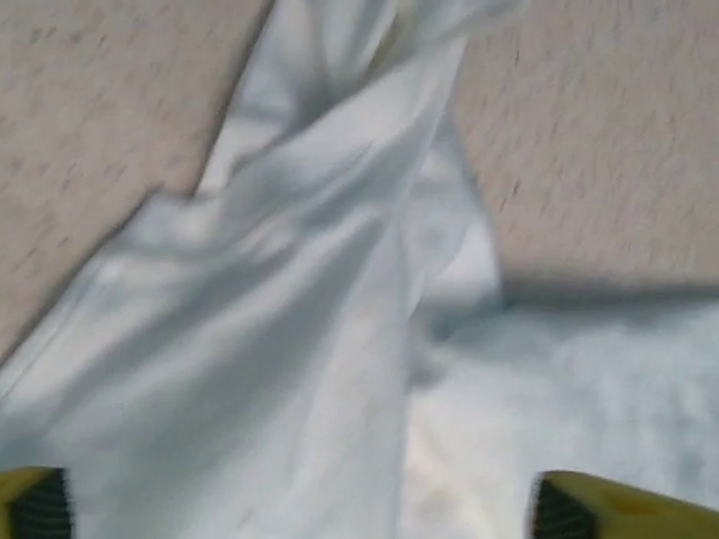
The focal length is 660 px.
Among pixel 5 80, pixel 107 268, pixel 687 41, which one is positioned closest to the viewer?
pixel 5 80

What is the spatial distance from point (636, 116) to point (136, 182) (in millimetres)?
271

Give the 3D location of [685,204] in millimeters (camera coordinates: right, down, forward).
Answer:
(188, -38, 403)

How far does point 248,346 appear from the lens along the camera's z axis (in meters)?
0.258

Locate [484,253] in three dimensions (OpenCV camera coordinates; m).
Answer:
(0.058, -0.008, 0.321)

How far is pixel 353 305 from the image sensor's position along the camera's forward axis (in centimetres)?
26.4

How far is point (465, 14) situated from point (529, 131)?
0.094 m

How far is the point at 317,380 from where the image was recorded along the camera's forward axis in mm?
258

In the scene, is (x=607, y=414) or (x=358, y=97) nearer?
(x=358, y=97)

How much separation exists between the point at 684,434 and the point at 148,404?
349 mm

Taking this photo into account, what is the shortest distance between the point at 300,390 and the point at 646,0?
274mm

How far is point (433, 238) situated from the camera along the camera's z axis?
304 millimetres

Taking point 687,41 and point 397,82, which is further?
point 687,41

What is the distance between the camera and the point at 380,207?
0.276m

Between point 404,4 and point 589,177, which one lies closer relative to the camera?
point 404,4

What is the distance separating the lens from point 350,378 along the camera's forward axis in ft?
0.870

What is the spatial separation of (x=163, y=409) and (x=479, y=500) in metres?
0.181

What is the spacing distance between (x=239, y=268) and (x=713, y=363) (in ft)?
1.096

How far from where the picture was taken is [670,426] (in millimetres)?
431

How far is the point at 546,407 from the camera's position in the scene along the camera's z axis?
0.365m

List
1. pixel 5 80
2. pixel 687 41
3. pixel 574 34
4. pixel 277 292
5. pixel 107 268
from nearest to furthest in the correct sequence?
1. pixel 5 80
2. pixel 107 268
3. pixel 277 292
4. pixel 574 34
5. pixel 687 41

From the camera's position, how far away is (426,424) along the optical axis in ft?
1.055

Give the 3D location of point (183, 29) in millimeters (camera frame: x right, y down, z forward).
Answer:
(-63, -87, 232)
